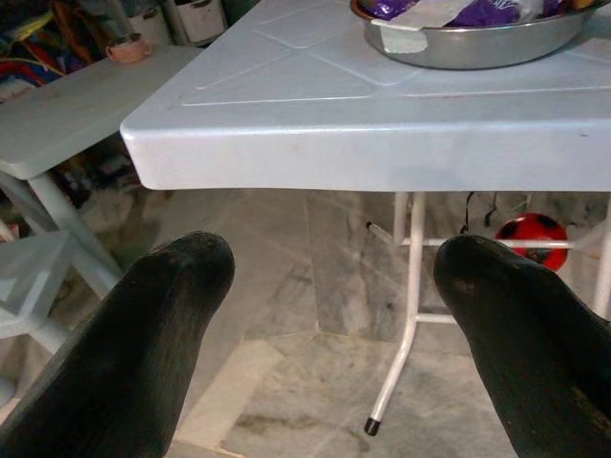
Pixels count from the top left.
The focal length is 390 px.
Tell me how far into the scene the spot at pixel (252, 341) sits, measured from the camera.
=> 38.4 inches
Is the spot at pixel (551, 201) at less than 24 inches from the camera?
=> no
What is the depth value of the spot at pixel (455, 70)?
=> 9.9 inches
depth from camera for the spot at pixel (111, 60)
=> 50.3 inches
